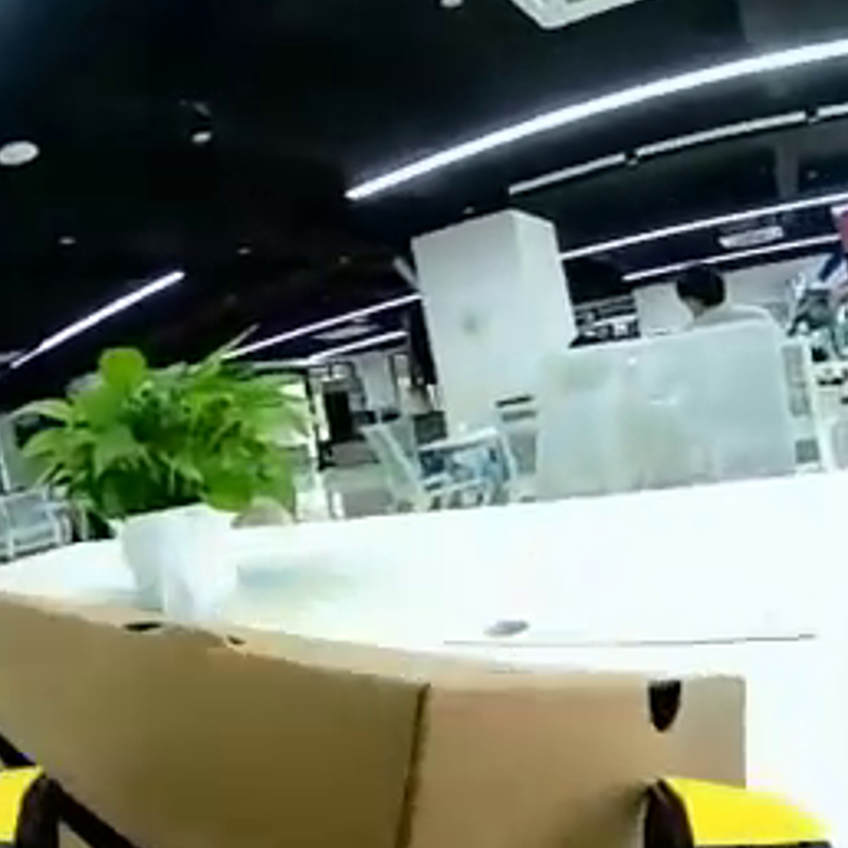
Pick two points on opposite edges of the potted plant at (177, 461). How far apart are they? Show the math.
Physical size: about 26.8 cm
Edge pixels: (107, 521), (273, 382)
Size in the image = sqrt((273 - 107)^2 + (521 - 382)^2) = 217 px
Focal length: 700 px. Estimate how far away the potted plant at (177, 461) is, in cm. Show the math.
Depth = focal length * physical size / size in the image = 700 * 26.8 / 217 = 86.5 cm
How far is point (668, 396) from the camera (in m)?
1.043
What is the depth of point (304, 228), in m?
4.886
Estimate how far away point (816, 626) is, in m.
0.373
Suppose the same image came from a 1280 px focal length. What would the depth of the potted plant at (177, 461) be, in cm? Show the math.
Depth = focal length * physical size / size in the image = 1280 * 26.8 / 217 = 158.1 cm
